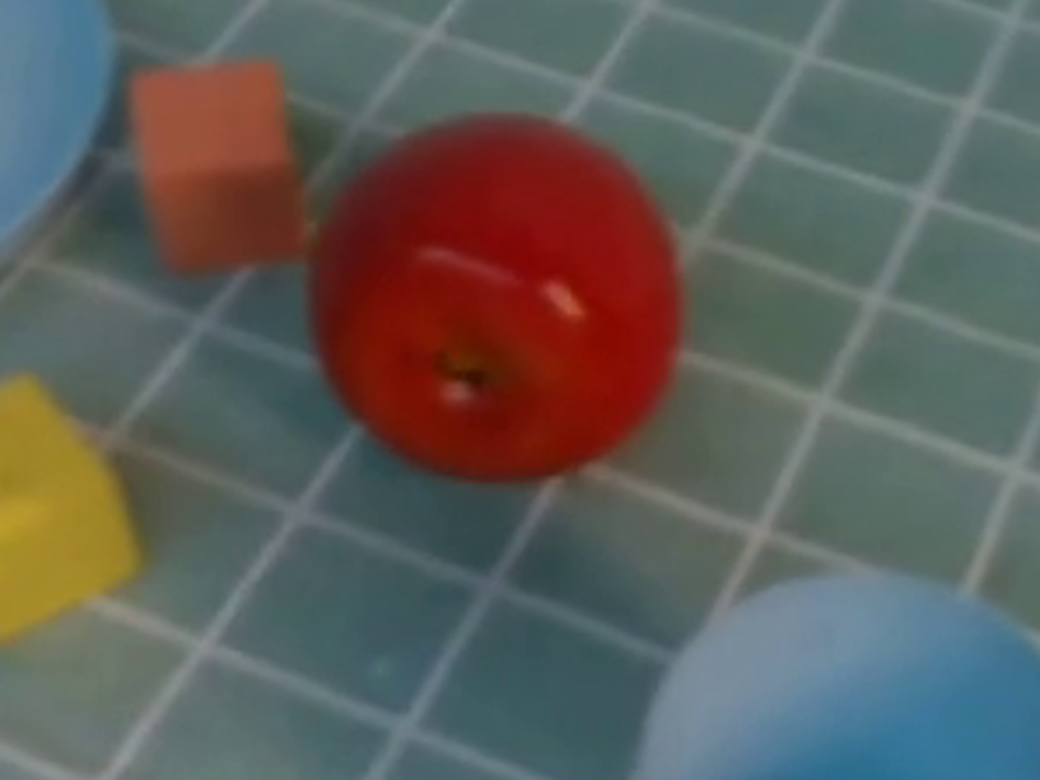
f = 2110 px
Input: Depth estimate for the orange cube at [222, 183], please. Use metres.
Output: It's 0.504 metres away.
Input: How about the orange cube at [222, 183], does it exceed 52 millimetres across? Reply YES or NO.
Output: NO
